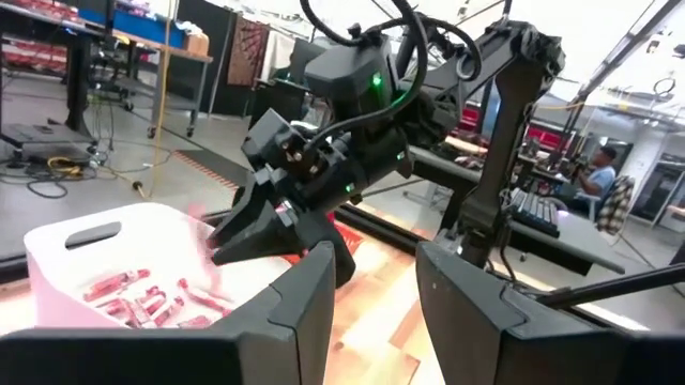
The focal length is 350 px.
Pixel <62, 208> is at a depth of 2.11 metres.
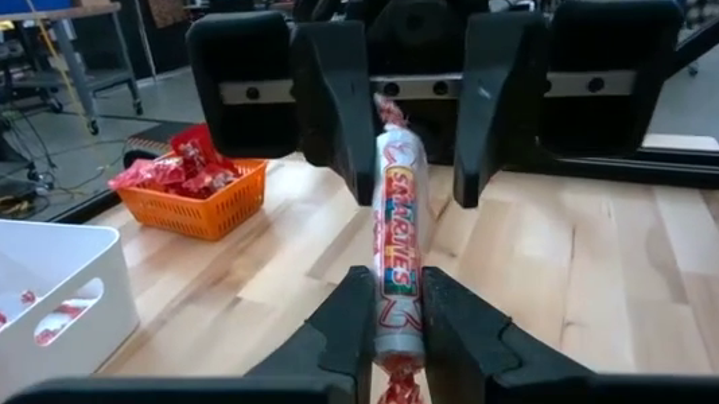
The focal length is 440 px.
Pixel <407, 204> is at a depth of 0.11 metres.
